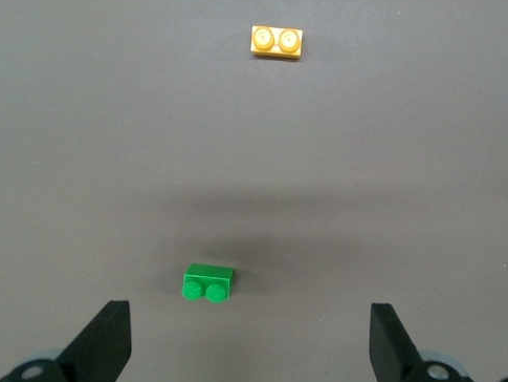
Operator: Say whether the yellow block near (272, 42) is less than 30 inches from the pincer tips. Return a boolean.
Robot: True
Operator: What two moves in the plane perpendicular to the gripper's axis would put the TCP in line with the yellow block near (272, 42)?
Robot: 4 millimeters right, then 172 millimeters up
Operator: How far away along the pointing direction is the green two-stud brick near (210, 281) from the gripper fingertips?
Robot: Around 368 millimeters
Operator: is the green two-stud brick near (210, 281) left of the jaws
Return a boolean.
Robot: True
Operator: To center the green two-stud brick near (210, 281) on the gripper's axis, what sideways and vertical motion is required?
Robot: 81 millimeters left, then 136 millimeters down
